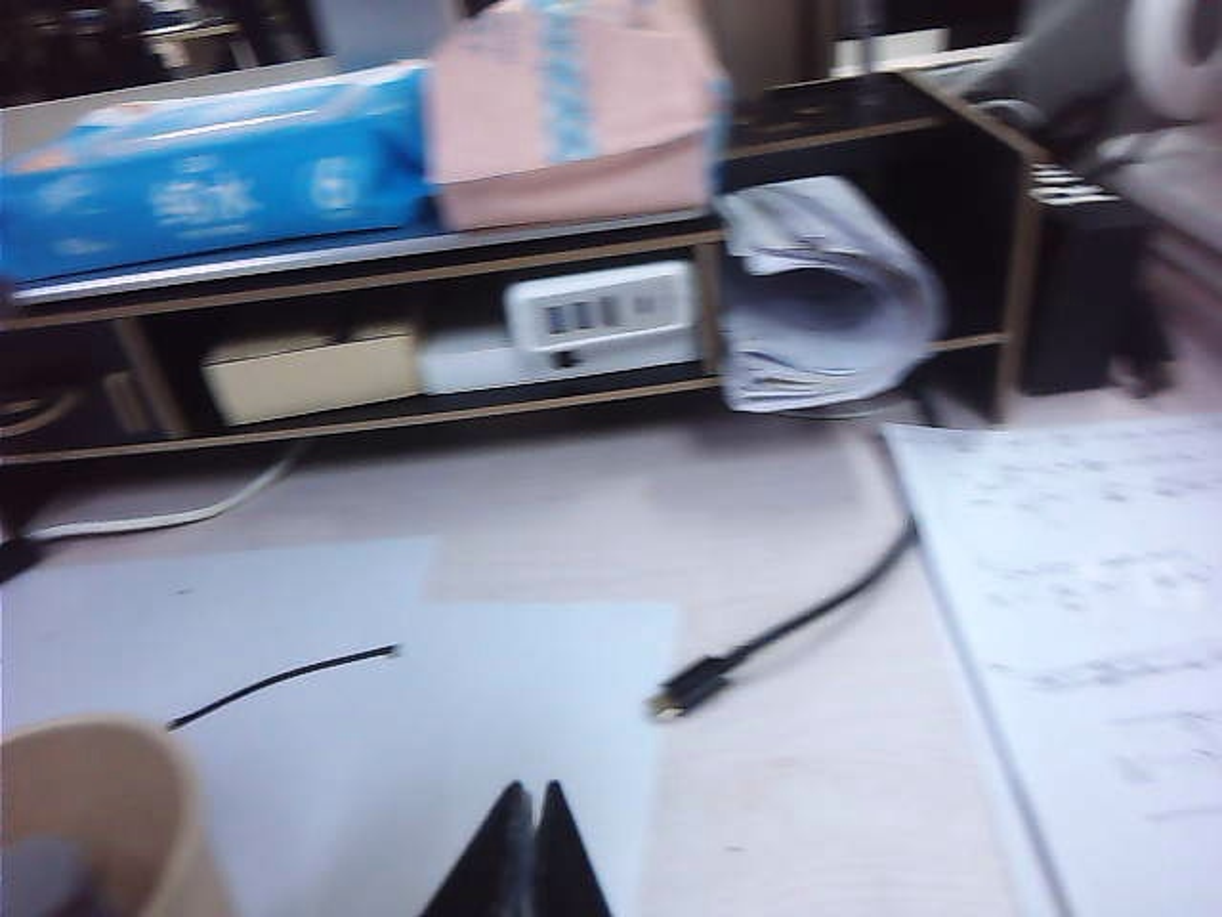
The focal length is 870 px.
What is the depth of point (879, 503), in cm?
35.8
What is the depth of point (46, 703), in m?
0.323
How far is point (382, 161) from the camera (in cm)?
34.9
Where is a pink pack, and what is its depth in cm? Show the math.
Pixel: (575, 109)
Edges: (427, 119), (728, 95)
Size in pixels = √((728 − 427)² + (119 − 95)²) = 302 px
Real size ≈ 11.6 cm
Distance from the camera = focal length × real size / size in pixels = 870 × 11.6 / 302 = 33.4 cm
